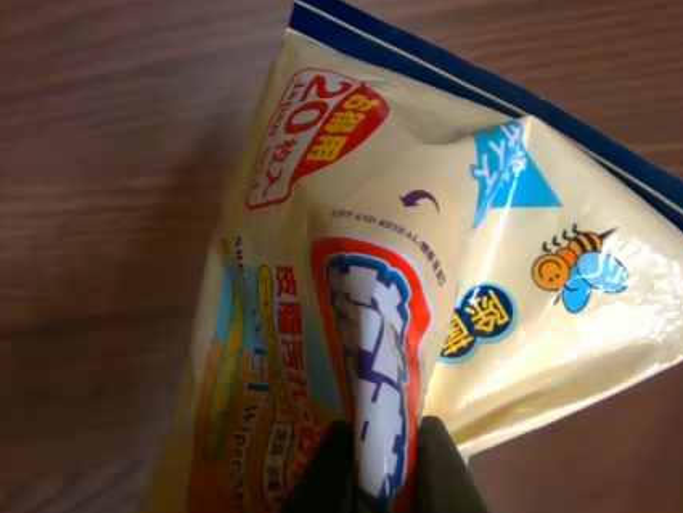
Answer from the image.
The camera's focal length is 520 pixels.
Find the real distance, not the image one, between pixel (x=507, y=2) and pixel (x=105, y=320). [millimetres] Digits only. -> 317
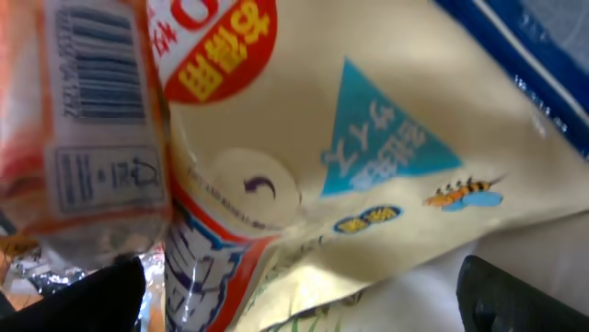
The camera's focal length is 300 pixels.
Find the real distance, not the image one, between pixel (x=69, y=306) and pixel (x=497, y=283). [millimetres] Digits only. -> 102
